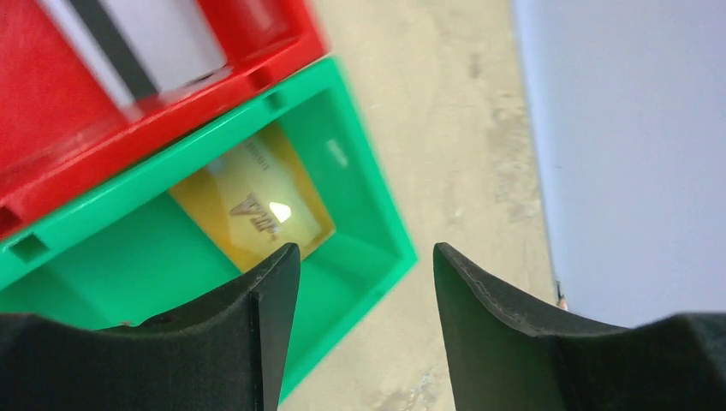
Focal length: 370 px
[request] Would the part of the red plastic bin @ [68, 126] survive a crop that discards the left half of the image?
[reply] no
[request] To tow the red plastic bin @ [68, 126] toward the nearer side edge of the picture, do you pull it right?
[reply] no
